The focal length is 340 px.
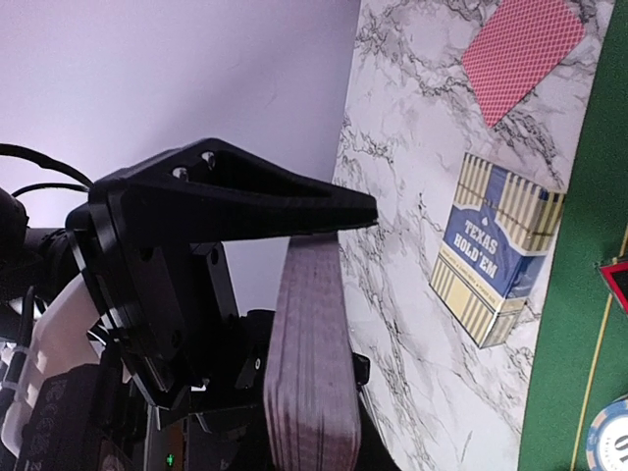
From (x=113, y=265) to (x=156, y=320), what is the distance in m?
0.03

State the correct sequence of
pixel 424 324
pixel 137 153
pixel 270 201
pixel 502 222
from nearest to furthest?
pixel 270 201 < pixel 502 222 < pixel 424 324 < pixel 137 153

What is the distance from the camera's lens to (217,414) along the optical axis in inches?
5.10

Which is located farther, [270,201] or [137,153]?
[137,153]

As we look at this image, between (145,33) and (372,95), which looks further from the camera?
(145,33)

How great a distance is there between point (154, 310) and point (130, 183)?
4.4 cm

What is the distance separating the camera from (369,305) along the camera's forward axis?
0.36 metres

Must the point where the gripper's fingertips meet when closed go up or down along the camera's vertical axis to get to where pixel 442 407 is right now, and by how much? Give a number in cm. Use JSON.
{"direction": "down", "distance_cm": 7.6}

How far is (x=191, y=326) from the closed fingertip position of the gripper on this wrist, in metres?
0.06

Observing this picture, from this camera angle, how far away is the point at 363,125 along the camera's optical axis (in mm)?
389

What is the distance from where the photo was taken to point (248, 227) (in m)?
0.11

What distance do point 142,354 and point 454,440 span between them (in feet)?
0.68

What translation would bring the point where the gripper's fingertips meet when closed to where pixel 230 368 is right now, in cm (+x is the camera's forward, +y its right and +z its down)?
(3.6, -3.2, 0.4)

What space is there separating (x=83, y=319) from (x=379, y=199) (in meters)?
0.29

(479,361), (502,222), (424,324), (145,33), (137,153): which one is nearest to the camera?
(502,222)

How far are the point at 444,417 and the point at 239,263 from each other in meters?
0.50

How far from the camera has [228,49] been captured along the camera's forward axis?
16.67 inches

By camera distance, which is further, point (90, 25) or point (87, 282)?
point (90, 25)

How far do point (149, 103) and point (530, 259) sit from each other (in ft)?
1.66

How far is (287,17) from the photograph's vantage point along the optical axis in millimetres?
410

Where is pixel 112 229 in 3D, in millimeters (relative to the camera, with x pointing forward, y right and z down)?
(96, -62, -1)

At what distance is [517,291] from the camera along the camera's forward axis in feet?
0.47

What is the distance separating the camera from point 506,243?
144mm

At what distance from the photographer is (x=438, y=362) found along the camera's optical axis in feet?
0.74

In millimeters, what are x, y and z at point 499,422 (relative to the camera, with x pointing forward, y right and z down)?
(153, 112, 110)

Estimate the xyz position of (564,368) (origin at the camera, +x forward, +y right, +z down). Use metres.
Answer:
(0.116, 0.120, 0.063)

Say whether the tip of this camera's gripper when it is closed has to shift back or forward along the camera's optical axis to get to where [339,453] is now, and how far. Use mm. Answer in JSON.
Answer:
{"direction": "back", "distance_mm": 41}
